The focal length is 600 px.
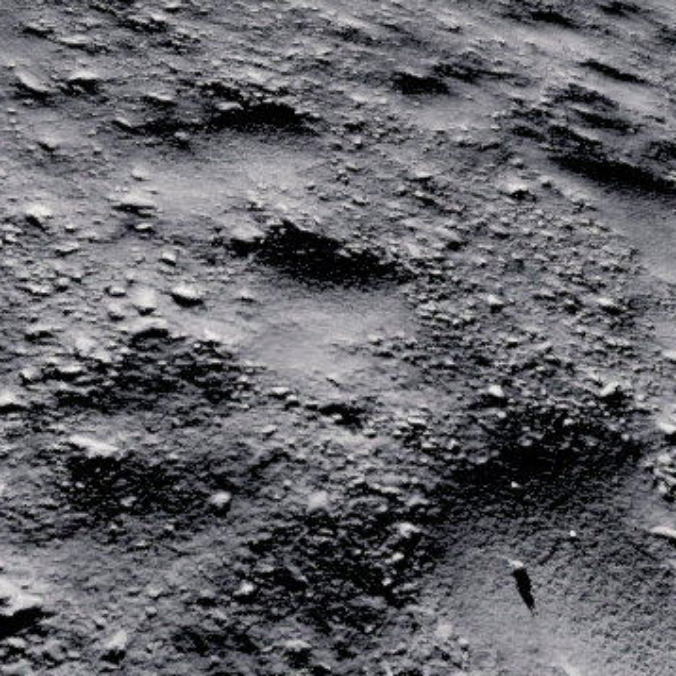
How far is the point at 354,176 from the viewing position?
297 cm

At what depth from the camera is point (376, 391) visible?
213 cm

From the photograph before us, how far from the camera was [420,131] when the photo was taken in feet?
11.4

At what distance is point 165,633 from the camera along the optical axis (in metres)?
1.45

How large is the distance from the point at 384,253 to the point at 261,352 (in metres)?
0.84

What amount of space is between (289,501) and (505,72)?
12.6 feet

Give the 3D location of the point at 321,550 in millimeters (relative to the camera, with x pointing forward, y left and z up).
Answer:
(1699, 50, -586)

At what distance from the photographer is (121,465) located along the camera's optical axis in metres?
1.68

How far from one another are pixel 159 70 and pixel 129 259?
145 cm

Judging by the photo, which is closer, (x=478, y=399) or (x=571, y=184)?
(x=478, y=399)

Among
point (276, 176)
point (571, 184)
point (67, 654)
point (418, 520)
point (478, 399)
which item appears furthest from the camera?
point (571, 184)

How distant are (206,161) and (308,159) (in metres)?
0.52

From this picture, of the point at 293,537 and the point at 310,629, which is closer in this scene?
the point at 310,629

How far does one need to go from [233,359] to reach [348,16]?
3.33 m

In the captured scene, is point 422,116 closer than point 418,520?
No

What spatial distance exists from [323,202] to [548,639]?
6.22ft

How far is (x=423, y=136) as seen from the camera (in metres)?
3.44

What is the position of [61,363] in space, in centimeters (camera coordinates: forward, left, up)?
(182, 86, -8)

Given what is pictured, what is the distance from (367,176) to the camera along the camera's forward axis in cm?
301

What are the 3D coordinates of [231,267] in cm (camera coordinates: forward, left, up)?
(231, 42, 28)

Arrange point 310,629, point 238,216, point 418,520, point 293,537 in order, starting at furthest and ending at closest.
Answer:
point 238,216 → point 418,520 → point 293,537 → point 310,629

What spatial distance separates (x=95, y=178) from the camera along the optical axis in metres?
2.41

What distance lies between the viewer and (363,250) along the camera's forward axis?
2.62m
